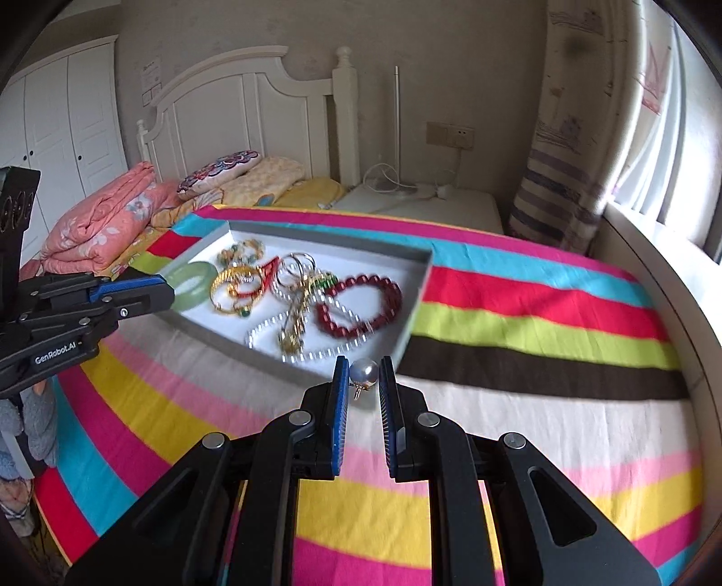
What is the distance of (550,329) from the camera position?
223 mm

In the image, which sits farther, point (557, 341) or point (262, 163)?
point (262, 163)

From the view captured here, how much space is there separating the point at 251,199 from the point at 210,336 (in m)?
0.770

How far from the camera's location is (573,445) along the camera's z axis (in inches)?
5.38

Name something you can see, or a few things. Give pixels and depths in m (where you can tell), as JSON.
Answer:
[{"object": "white headboard", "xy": [253, 113], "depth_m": 0.958}, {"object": "striped bedspread", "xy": [542, 325], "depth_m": 0.227}, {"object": "folded pink quilt", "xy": [104, 217]}]

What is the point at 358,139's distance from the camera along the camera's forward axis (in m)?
0.966

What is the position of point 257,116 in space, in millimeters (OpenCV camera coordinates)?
(-462, -799, 965)

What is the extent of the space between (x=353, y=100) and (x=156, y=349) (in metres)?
1.008

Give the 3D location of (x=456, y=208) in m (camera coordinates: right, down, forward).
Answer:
(0.290, -0.276, 0.797)

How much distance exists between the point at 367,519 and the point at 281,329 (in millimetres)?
170

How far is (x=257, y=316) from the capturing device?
252mm

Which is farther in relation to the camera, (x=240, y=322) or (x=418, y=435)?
(x=240, y=322)

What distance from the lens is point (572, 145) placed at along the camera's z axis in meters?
0.466

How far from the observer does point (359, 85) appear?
2.707 feet

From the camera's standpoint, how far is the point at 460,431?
73 mm

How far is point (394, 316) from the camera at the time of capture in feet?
0.766

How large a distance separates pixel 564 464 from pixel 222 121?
1547 mm

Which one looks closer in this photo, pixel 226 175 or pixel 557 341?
pixel 557 341
